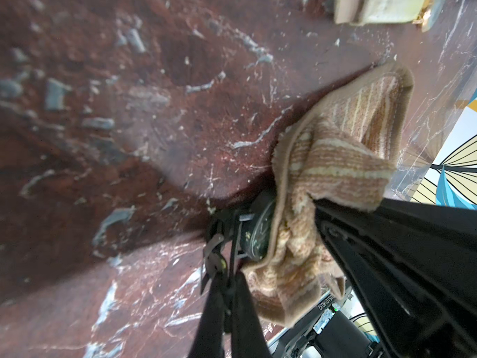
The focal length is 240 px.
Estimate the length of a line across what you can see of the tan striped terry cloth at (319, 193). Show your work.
Actual size ≈ 14.8 cm
Opposite edges: (268, 320), (370, 70)
Apparent size = √((370 - 268)² + (320 - 70)²) = 270 px
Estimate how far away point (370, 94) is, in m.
0.145
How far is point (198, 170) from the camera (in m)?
0.096
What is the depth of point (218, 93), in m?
0.086
